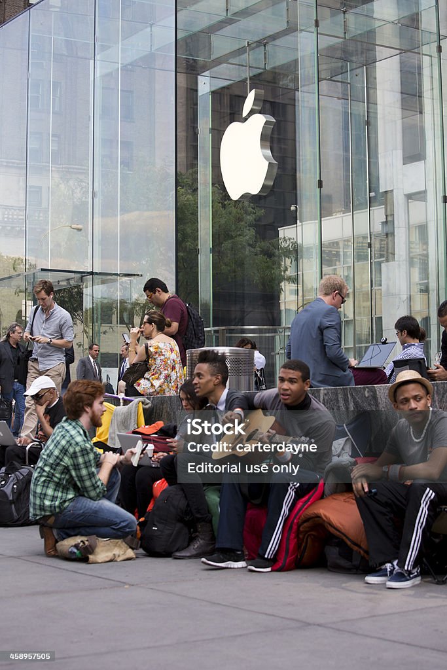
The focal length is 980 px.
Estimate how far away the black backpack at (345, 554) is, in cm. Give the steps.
Edges: (324, 559), (367, 559)
Actual size ≈ 29.1 cm
Size in pixels = 367 - 324 = 43 px
Depth = focal length * actual size / size in pixels = 980 * 29.1 / 43 = 663.2 cm
